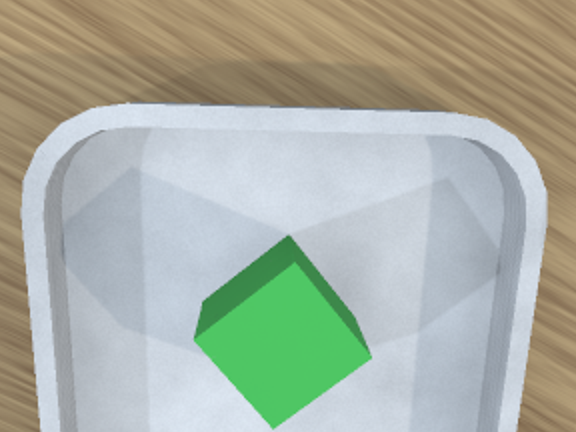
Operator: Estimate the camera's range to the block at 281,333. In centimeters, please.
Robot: about 19.1cm
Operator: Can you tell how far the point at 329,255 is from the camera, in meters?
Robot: about 0.226m
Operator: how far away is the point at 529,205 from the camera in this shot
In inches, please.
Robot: about 8.1in
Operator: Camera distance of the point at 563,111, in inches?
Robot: about 8.8in
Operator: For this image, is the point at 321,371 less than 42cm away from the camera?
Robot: yes
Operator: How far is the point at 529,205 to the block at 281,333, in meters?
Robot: about 0.084m
